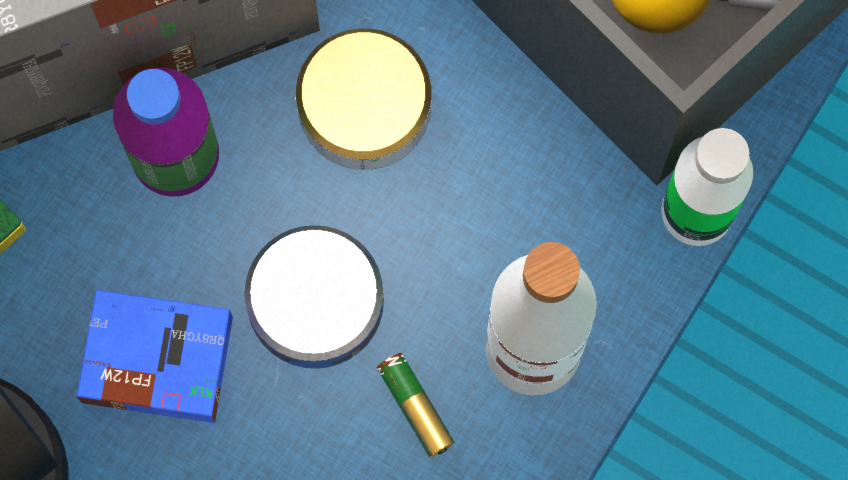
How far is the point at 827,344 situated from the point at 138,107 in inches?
41.48

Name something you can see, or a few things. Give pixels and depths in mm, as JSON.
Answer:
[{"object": "can", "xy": [364, 98], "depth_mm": 1592}, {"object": "box", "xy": [155, 356], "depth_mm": 1563}]

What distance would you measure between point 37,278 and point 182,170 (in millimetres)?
124

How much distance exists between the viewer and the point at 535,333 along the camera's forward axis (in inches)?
56.39

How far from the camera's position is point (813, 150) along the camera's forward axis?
95.08 inches

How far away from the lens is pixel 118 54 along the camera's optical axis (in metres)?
1.532

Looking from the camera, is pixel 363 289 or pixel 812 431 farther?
pixel 812 431

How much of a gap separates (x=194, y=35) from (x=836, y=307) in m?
0.998

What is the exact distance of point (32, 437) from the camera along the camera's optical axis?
144.4 centimetres

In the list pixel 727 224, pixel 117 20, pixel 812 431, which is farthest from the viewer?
pixel 812 431

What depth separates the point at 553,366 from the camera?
4.890ft

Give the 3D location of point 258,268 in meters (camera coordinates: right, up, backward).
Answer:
(-0.101, -0.017, -1.568)

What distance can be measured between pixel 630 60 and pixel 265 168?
0.909 ft

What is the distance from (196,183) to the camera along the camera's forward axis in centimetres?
160.0

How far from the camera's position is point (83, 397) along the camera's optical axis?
155.9 centimetres

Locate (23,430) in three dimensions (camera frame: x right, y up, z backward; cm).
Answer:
(-22.5, -10.7, -144.0)

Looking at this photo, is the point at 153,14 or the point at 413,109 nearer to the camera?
the point at 153,14

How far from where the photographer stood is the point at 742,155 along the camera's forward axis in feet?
4.835
